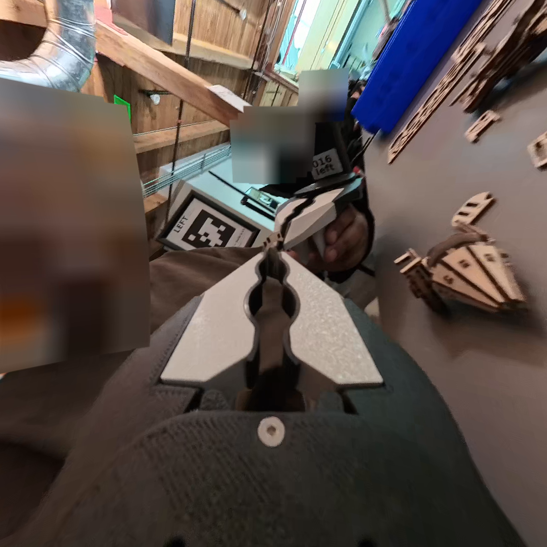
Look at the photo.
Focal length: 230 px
The blue bin at (414, 62) sits 47.2 cm from the camera.
The blue bin at (414, 62) and the wooden model at (461, 275) are 59.6 cm apart.
The depth of the wooden model at (461, 275) is 11.5 cm.
The distance of pixel (397, 81) from the cut-out sheets at (438, 94) is about 18.0 cm.
Measured in 3D, the distance from pixel (446, 362) to pixel (281, 34) is 688.3 cm.
